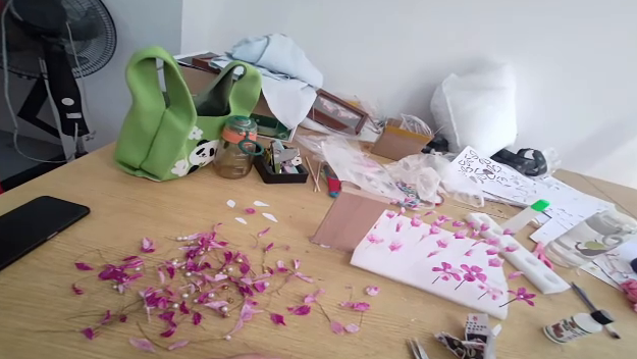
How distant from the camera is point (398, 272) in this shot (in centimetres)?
51.0

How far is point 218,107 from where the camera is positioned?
0.640 meters

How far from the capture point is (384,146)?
3.112ft

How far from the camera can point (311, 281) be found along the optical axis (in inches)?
18.28

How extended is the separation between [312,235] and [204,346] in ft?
0.878

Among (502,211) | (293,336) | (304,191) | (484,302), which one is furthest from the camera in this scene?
(502,211)

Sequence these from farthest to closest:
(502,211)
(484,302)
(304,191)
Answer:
(502,211)
(304,191)
(484,302)

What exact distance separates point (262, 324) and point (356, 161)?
0.526m

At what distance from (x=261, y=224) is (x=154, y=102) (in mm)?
306

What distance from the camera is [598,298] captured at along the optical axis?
2.082 feet

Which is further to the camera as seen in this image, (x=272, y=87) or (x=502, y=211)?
(x=502, y=211)

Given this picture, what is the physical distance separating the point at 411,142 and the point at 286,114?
392mm

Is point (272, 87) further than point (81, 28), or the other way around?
point (81, 28)

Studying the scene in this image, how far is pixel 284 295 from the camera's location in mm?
428

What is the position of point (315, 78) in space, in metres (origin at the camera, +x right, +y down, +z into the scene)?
(-0.008, -0.348, 0.856)

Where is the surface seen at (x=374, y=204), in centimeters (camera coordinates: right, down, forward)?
(8.3, 4.9, 47.6)

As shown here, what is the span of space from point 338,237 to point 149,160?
371 mm

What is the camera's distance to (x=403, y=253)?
521 mm

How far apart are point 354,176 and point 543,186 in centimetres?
77.0

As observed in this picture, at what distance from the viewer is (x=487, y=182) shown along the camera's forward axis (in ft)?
3.155

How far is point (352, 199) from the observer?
47.0cm

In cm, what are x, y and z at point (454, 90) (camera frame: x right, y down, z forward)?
(45.6, -39.1, 111.1)

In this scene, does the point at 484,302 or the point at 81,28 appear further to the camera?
the point at 81,28
